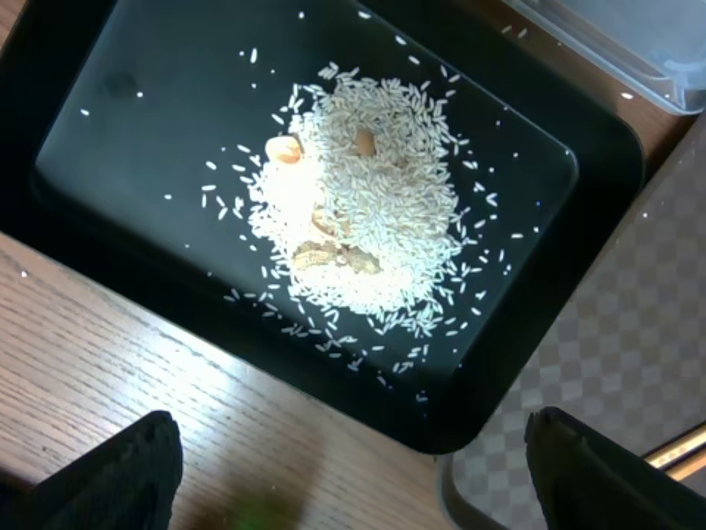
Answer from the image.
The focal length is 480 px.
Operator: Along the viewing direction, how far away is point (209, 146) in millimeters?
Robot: 241
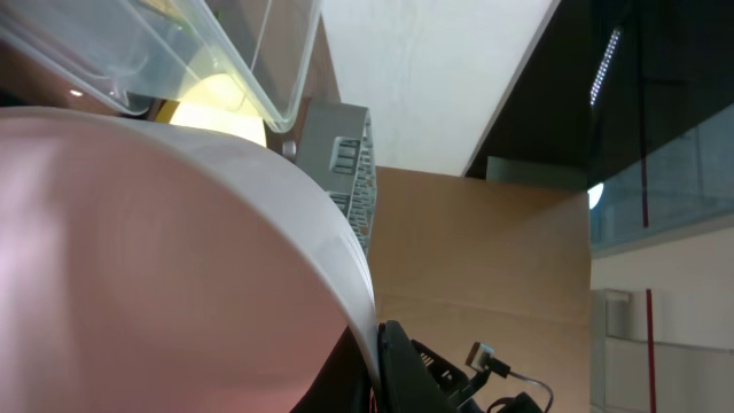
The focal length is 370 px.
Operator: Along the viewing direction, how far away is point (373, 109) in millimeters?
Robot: 913
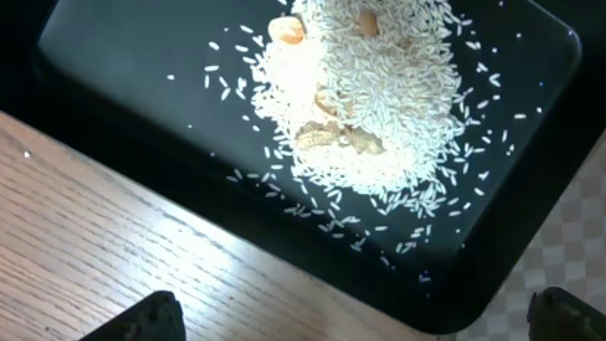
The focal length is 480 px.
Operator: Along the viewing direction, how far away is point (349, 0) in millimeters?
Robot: 238
